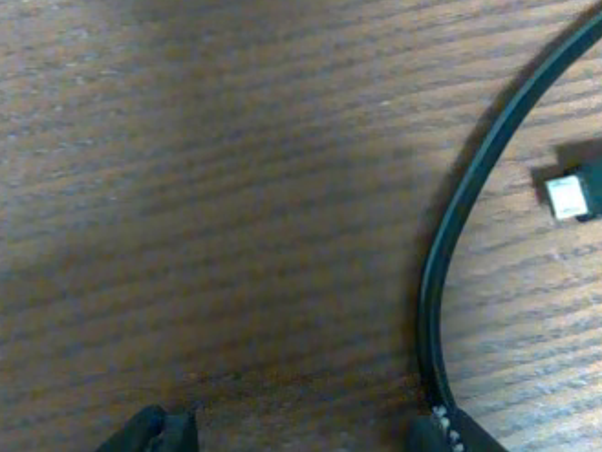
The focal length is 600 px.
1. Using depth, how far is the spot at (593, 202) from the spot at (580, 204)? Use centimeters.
0.2 centimeters.
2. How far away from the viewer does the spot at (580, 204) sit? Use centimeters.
10.6 centimeters.
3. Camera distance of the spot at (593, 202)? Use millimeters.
105 millimeters.
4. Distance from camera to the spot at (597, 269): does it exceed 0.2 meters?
No.
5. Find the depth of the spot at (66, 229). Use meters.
0.100 meters.
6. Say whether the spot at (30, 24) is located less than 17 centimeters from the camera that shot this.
Yes.
